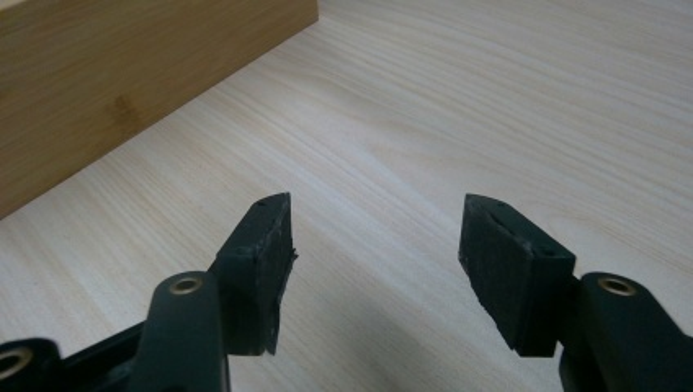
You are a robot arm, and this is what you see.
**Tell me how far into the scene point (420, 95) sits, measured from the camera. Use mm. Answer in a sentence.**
In this image, the depth of point (420, 95) is roughly 205mm.

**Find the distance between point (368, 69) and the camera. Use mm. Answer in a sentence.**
The depth of point (368, 69) is 220mm.

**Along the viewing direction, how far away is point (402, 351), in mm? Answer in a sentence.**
Along the camera's viewing axis, point (402, 351) is 127mm out.

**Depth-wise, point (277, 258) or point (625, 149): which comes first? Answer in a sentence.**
When point (277, 258) and point (625, 149) are compared by distance to the camera, the closer is point (277, 258).

